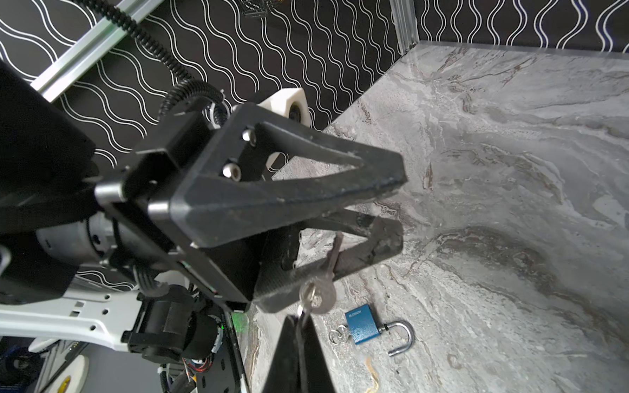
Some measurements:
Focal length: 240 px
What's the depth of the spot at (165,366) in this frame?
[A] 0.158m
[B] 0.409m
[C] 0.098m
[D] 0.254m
B
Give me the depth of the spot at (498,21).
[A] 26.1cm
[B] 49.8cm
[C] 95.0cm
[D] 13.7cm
B
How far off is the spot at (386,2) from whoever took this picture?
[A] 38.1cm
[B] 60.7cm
B
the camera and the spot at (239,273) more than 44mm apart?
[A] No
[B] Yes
B
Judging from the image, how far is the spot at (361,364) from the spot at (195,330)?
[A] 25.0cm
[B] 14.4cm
A
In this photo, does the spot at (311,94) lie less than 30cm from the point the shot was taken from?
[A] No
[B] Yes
A
